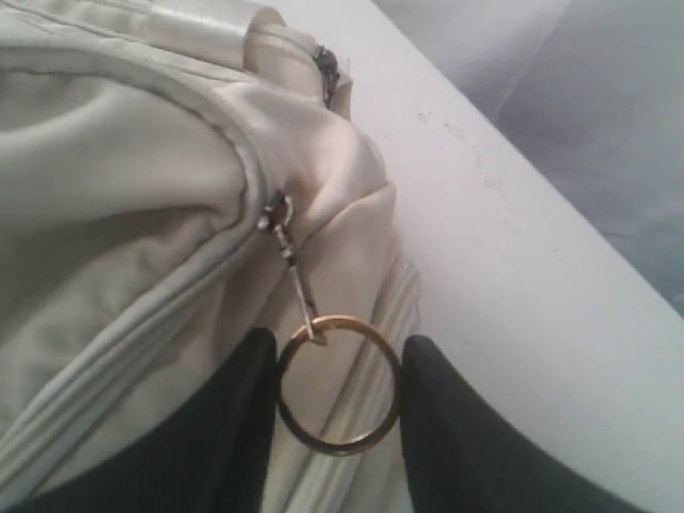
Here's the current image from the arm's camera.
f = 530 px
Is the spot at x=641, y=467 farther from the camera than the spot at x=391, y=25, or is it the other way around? spot at x=391, y=25
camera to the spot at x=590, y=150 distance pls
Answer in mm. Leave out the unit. 450
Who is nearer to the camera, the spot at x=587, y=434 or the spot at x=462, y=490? spot at x=462, y=490
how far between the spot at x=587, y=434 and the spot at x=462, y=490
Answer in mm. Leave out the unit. 318
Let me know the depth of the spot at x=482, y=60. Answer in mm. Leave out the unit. 466
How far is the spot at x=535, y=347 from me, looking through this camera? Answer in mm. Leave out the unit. 350
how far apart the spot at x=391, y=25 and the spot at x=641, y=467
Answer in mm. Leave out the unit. 357
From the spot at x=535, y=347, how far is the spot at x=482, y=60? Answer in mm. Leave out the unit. 256
